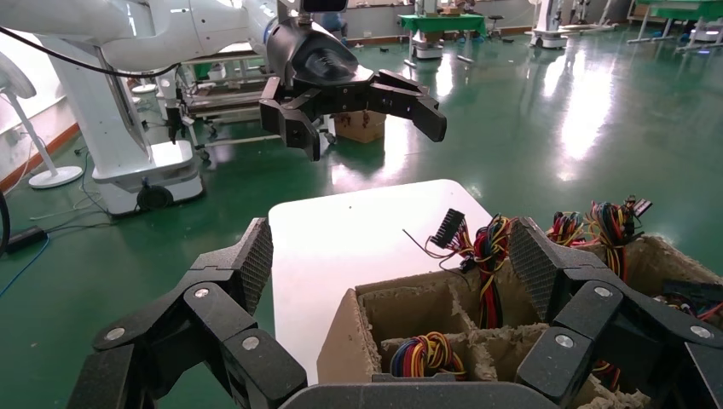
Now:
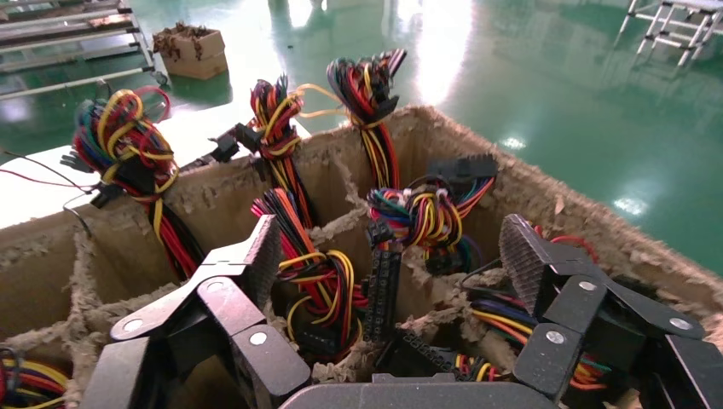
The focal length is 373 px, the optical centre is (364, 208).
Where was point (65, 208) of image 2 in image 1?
[443, 268]
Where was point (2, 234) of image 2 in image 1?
[416, 278]
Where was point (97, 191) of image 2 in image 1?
[466, 263]
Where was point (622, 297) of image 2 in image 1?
on the gripper
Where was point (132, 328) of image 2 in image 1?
on the gripper
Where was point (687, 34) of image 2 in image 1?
out of view
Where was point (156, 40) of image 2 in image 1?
hidden
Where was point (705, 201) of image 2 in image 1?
out of view
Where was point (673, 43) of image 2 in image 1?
out of view
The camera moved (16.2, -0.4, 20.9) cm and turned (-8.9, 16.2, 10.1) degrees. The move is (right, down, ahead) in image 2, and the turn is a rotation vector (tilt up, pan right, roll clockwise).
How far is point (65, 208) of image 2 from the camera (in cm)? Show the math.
Same point in image 1: (443, 268)
Lens distortion: small
Without the rotation = (443, 268) rotated by (8.9, -16.2, -10.1) degrees = (340, 204)
Disparity in x = 340 - 65 = 275 px
Pixels from centre = 340 - 364 = -24 px
Depth = (focal length · move right - pixels from centre · move ahead) / disparity = (373 · 16.2 - (-24) · 20.9) / 275 = (6042.6 - (-501.6)) / 275 = 6544.2 / 275 = 23.8 cm
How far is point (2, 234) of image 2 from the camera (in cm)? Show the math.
Same point in image 1: (416, 278)
Lens distortion: small
Without the rotation = (416, 278) rotated by (8.9, -16.2, -10.1) degrees = (316, 218)
Disparity in x = 316 - 2 = 314 px
Pixels from centre = 316 - 364 = -48 px
Depth = (focal length · move right - pixels from centre · move ahead) / disparity = (373 · 16.2 - (-48) · 20.9) / 314 = (6042.6 - (-1003.2)) / 314 = 7045.8 / 314 = 22.4 cm
